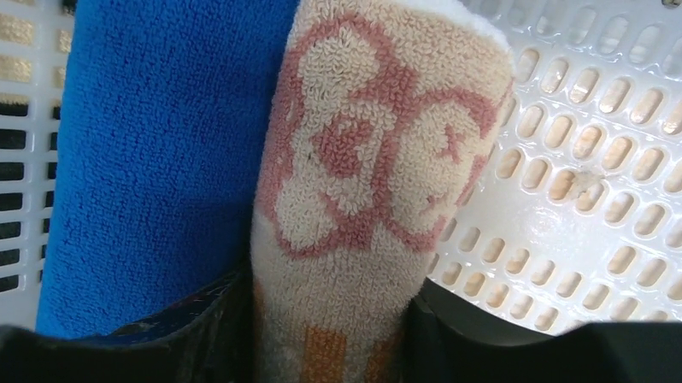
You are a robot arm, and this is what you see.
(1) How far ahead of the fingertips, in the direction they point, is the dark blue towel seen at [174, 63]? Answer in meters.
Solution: 0.007 meters forward.
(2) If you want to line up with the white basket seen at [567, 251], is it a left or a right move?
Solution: Easy: right.
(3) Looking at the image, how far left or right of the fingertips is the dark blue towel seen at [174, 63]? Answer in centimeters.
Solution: Approximately 3.7 centimeters left.
